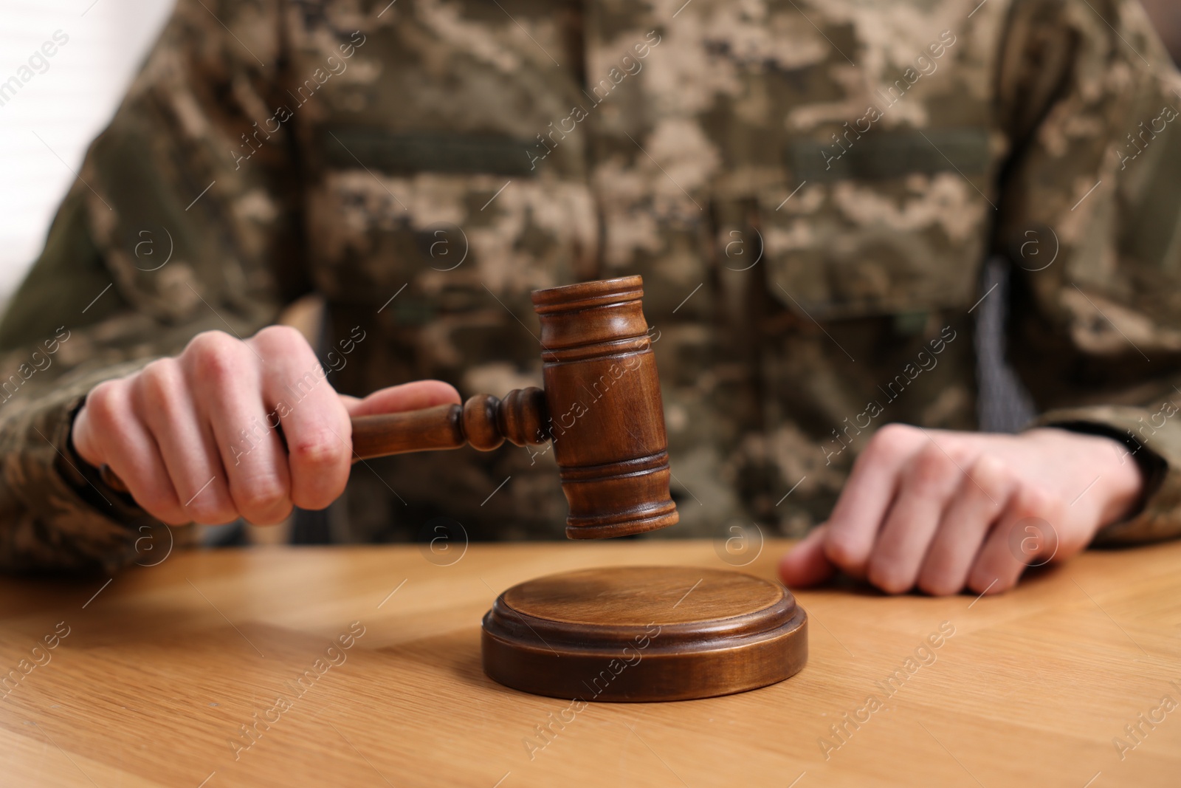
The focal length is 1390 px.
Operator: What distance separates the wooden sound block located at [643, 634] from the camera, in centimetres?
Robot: Approximately 42.8 centimeters
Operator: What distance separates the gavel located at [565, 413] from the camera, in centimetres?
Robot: Approximately 46.8 centimeters
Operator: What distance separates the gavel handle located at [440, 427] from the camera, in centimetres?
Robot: Approximately 48.4 centimeters
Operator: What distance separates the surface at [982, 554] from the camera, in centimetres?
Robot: Approximately 54.4 centimeters
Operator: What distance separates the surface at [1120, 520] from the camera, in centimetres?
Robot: Approximately 63.1 centimeters
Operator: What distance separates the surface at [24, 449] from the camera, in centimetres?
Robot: Approximately 58.4 centimeters
